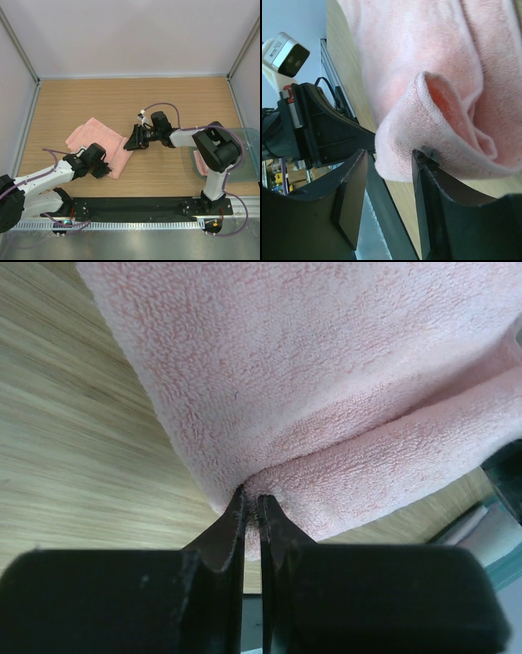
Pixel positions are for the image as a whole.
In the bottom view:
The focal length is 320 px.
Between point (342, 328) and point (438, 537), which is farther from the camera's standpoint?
point (438, 537)

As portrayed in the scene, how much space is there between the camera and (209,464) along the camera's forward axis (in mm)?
141

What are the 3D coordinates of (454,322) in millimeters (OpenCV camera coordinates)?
(91, -65, 149)

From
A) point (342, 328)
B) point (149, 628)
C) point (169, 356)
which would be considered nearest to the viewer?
point (149, 628)

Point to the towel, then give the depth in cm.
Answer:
(326, 376), 13.4 cm

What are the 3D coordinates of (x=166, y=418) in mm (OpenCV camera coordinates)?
(-36, -16, 120)

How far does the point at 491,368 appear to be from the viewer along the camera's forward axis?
180mm

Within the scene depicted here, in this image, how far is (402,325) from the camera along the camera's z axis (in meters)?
0.13

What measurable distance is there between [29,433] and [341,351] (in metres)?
0.12

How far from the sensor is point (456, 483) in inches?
13.07

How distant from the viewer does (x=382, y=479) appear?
0.14 m

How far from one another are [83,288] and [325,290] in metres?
0.08

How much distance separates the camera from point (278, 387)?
13.0 centimetres

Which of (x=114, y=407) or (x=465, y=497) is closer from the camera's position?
(x=114, y=407)

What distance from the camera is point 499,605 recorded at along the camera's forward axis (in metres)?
0.03

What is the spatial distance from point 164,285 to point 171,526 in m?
0.12

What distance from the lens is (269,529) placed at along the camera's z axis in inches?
3.87
